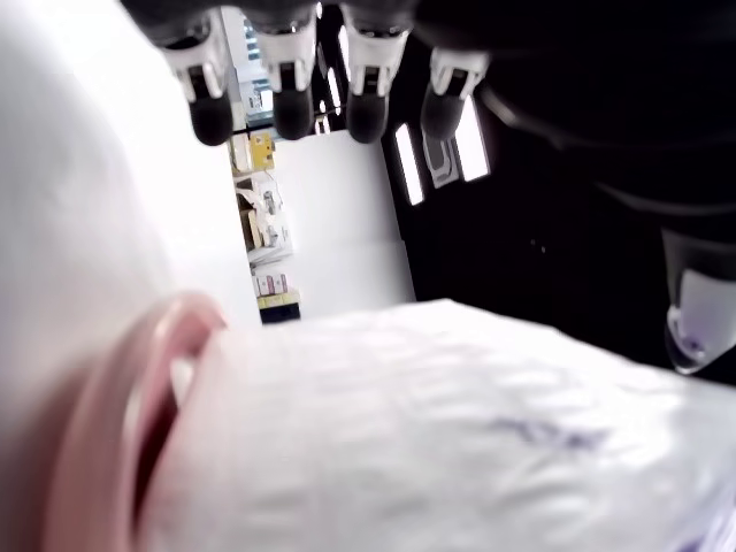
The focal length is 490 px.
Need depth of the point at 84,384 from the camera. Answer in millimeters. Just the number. 59
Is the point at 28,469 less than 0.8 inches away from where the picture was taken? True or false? false
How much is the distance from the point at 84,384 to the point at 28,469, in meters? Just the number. 0.023
